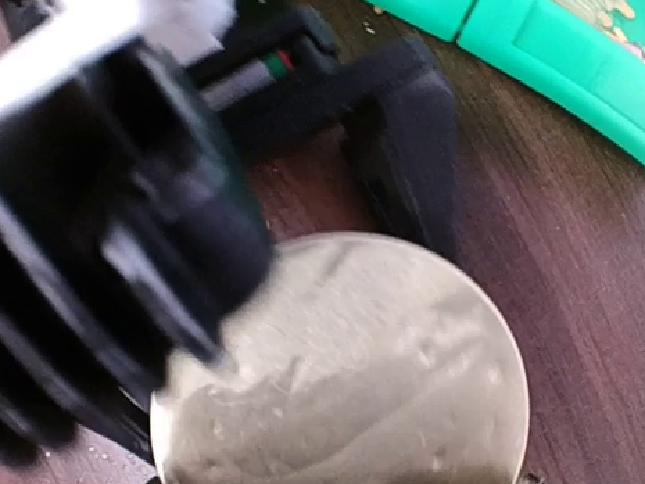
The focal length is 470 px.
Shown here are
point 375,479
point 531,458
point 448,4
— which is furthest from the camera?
point 531,458

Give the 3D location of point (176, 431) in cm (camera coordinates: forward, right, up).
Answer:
(9.0, -3.1, -4.0)

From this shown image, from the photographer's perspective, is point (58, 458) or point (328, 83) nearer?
point (328, 83)

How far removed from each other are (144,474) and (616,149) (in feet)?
0.750

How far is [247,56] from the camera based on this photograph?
99mm

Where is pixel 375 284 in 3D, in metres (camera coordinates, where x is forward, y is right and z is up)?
(0.097, 0.011, -0.009)

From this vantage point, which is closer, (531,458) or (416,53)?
(416,53)

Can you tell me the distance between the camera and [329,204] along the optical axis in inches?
6.54

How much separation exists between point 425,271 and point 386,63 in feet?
0.155

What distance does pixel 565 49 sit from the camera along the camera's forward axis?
0.126 metres

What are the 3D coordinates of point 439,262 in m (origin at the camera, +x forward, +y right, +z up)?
(0.098, 0.025, -0.004)

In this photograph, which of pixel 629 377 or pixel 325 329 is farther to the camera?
pixel 629 377

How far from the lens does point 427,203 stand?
0.364 feet

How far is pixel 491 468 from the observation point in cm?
9.2

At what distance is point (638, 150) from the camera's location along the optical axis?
0.134m

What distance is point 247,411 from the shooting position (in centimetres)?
9.1

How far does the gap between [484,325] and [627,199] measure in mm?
118

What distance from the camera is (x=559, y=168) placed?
0.547 ft

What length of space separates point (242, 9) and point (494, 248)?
0.454 ft

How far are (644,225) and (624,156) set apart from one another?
3.0 centimetres

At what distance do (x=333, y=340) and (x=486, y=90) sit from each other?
0.127m

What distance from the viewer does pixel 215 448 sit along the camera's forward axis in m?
0.090

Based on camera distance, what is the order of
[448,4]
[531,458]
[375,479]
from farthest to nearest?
[531,458]
[448,4]
[375,479]
